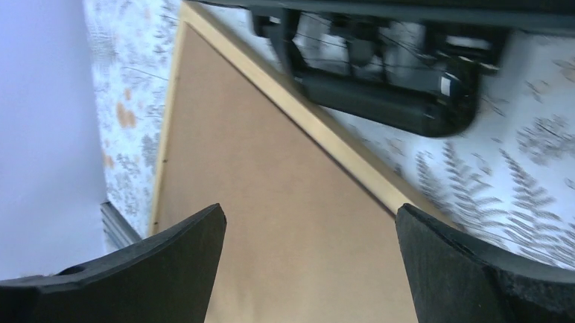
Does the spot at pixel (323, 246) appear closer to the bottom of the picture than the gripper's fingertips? yes
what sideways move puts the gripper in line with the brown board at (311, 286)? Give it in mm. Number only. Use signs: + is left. -1
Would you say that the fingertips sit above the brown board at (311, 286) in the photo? yes
